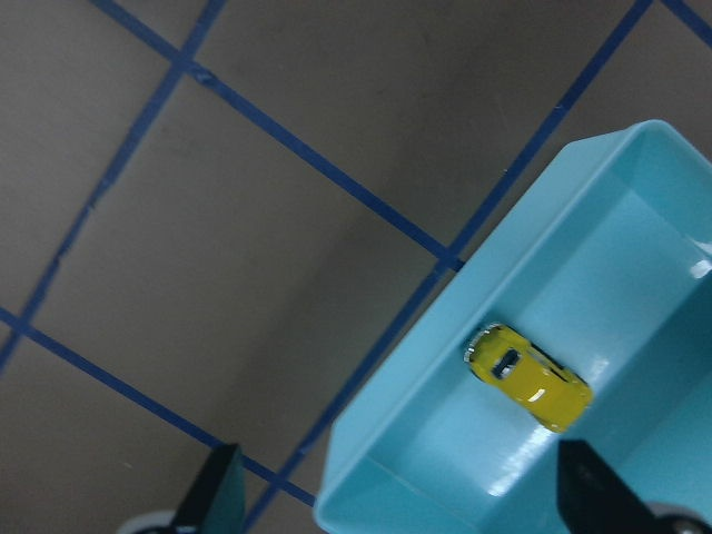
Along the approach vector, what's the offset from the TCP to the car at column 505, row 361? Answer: ~21.7 centimeters
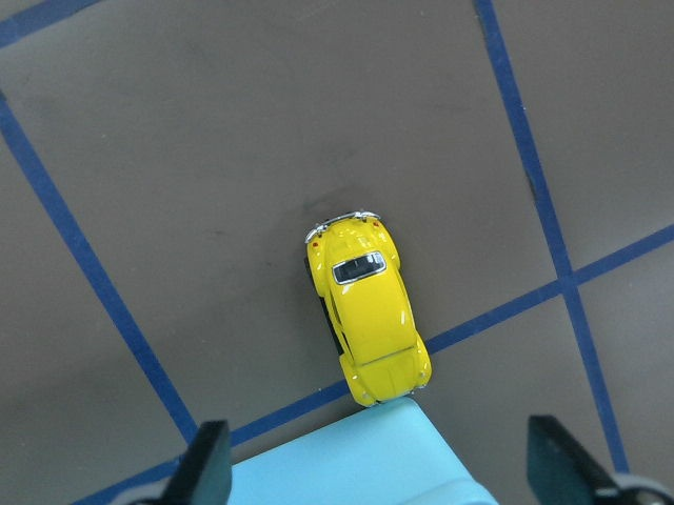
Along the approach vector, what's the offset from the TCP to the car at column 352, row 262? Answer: ~8.4 centimeters
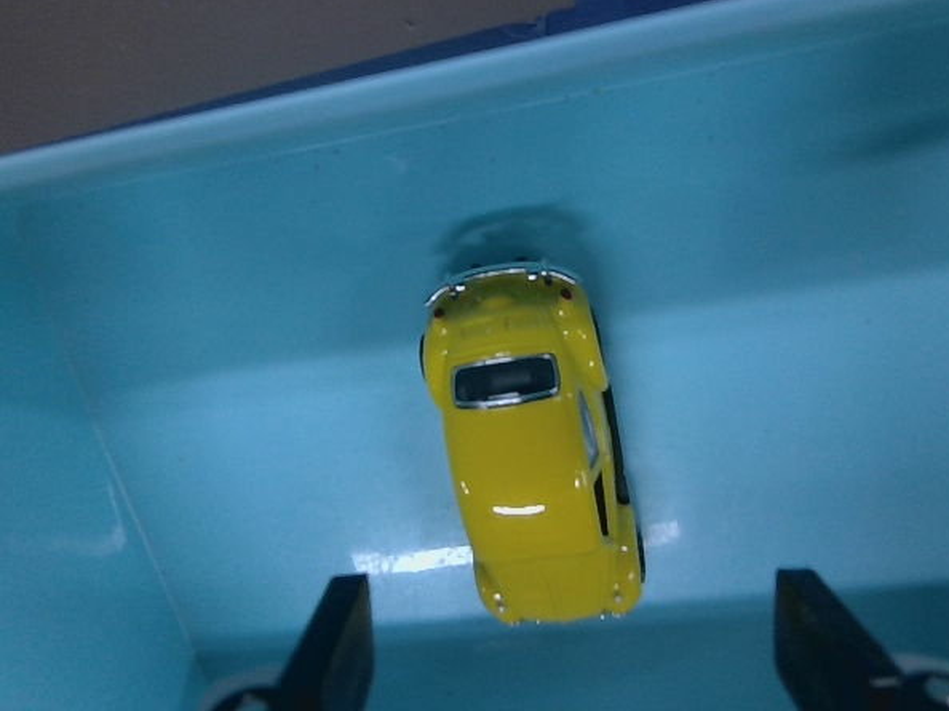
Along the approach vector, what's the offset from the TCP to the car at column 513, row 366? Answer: ~1.2 centimeters
